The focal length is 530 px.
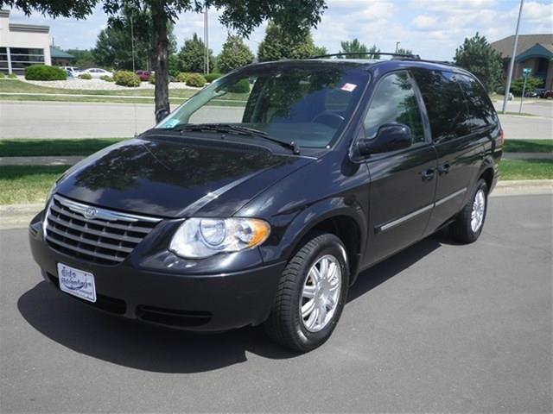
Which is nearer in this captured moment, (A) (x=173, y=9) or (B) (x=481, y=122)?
(B) (x=481, y=122)

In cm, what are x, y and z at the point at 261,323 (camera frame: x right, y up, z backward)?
(-9, -70, -317)

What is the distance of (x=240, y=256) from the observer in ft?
9.38

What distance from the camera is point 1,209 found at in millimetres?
6027

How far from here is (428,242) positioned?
6023 mm

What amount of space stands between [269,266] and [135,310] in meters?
0.79

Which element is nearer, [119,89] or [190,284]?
[190,284]

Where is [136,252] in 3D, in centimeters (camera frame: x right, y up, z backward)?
(-76, -25, -287)

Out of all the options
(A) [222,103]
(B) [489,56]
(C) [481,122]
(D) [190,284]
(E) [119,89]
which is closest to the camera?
(D) [190,284]

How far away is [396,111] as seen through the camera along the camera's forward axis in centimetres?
422

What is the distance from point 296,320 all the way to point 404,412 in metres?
0.80

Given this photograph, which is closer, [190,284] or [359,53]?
[190,284]

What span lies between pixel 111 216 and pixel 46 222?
2.25 feet

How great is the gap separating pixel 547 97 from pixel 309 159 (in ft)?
239

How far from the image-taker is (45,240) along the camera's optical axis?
330 centimetres

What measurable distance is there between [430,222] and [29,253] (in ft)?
12.4

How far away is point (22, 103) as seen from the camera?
25312 mm

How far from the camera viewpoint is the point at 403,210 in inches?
166

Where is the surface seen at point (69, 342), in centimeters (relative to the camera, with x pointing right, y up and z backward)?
(-134, -88, -342)

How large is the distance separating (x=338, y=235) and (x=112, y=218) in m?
1.55

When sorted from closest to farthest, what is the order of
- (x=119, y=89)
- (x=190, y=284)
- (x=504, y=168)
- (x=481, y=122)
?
1. (x=190, y=284)
2. (x=481, y=122)
3. (x=504, y=168)
4. (x=119, y=89)

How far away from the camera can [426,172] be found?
14.6ft

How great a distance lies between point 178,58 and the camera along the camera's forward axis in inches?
2862
